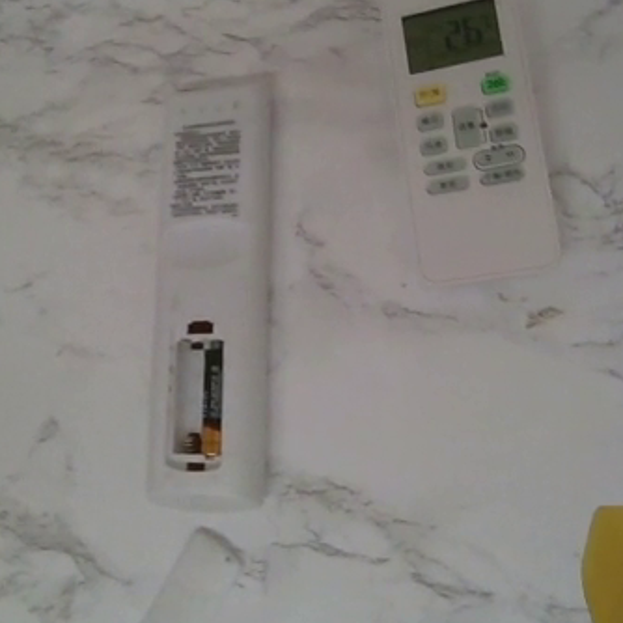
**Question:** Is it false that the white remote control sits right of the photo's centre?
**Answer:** yes

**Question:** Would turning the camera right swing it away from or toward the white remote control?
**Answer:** away from

